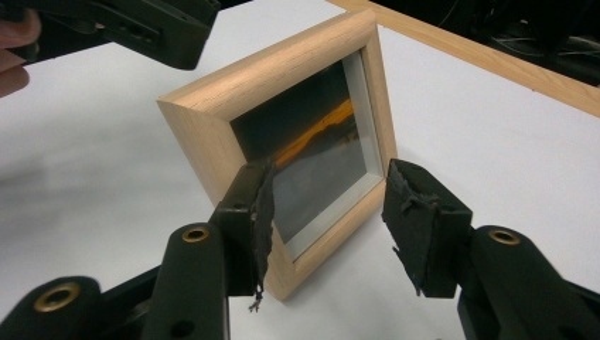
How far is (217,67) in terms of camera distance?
35.9cm

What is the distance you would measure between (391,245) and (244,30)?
1.160ft

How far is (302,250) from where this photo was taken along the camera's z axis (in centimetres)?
17.0

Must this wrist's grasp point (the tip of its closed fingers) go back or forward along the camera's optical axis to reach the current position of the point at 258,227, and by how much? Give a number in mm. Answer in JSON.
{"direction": "back", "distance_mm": 35}

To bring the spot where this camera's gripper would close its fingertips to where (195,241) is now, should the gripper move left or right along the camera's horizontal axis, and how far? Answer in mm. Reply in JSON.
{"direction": "left", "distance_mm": 31}

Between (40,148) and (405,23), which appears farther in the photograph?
(405,23)

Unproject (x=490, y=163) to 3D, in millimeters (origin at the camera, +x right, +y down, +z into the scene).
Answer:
(155, -5, 249)

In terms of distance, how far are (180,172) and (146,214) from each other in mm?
43

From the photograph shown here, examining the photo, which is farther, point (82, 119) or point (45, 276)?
point (82, 119)

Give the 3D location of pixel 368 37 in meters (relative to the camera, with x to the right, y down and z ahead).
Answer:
(0.036, -0.070, 0.162)

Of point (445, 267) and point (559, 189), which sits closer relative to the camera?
point (445, 267)

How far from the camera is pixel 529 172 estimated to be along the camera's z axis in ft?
0.80

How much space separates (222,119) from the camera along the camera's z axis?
122 millimetres

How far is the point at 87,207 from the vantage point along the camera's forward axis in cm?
22.8

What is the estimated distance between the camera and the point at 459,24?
137.0 cm

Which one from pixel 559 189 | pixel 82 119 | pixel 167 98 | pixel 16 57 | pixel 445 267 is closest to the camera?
pixel 445 267

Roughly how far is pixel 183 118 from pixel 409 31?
43.7cm

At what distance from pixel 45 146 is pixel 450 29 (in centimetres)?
157.0

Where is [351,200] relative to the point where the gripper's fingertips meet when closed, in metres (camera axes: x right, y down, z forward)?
(0.024, 0.013, 0.080)

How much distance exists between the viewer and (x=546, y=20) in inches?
58.06

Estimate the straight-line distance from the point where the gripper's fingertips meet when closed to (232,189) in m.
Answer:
0.04

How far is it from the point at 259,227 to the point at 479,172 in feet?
0.74

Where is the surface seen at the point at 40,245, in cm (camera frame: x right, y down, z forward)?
(-17.6, 5.2, 20.7)

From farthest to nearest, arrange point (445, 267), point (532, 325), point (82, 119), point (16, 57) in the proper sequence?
point (82, 119)
point (16, 57)
point (445, 267)
point (532, 325)

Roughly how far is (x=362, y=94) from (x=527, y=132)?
19.3 cm

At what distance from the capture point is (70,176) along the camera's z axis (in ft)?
0.81

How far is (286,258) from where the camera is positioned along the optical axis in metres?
0.16
